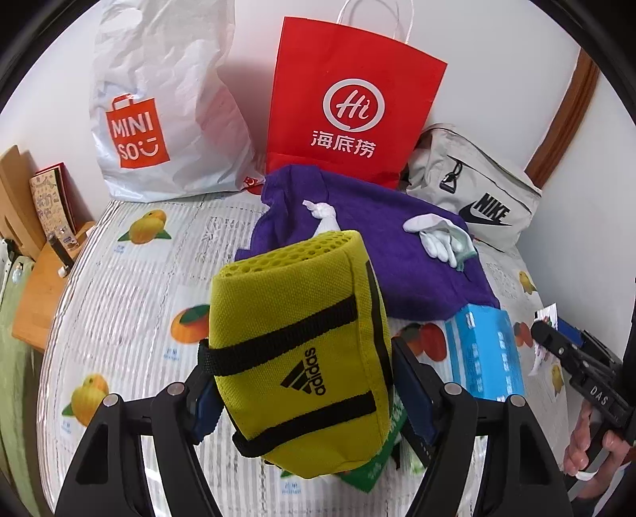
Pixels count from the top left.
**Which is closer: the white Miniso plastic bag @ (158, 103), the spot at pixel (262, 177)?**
The white Miniso plastic bag @ (158, 103).

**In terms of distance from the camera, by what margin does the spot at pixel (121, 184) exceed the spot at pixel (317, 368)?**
17.9 cm.

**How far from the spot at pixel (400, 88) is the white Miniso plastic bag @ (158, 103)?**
30.0 cm.

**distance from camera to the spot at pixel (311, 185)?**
36.0 cm.

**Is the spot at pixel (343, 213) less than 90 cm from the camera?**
Yes.

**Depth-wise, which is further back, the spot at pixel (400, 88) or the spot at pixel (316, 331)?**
The spot at pixel (400, 88).

